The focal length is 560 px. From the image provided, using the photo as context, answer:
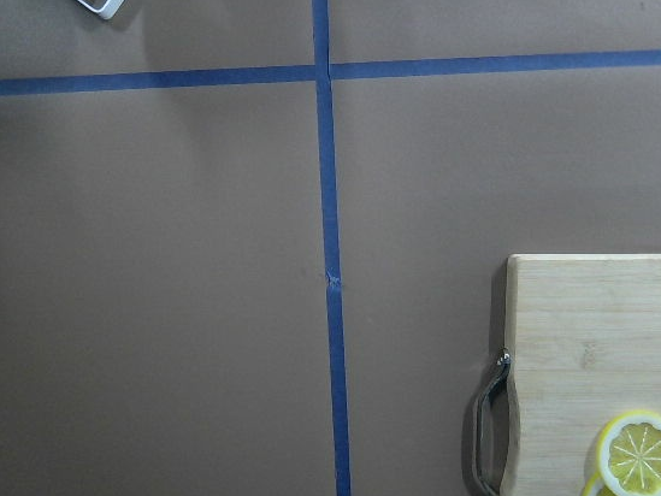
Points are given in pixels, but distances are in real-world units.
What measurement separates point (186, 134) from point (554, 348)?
271mm

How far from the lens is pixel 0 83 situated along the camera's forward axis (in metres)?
0.35

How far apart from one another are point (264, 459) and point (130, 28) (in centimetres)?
29.1

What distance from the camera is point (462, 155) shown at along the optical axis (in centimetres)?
36.1

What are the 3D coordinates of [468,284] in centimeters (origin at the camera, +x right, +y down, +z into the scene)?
(9.1, 2.4, 36.8)

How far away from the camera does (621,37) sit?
0.36m

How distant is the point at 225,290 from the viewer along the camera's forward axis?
364 millimetres

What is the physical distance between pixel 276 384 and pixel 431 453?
115 mm

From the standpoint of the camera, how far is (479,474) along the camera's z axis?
37.6cm

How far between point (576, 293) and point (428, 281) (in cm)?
9.3

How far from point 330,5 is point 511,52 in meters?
0.12

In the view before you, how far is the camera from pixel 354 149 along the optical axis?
35.9cm

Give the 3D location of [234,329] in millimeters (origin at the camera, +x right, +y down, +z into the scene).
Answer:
(-63, 53, 367)

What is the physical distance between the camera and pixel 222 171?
1.175 ft

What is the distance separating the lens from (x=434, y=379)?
373mm

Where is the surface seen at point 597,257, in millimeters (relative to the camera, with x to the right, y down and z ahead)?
(169, 6, 356)

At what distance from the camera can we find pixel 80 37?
34.9 centimetres

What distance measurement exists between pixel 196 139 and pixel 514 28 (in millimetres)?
213
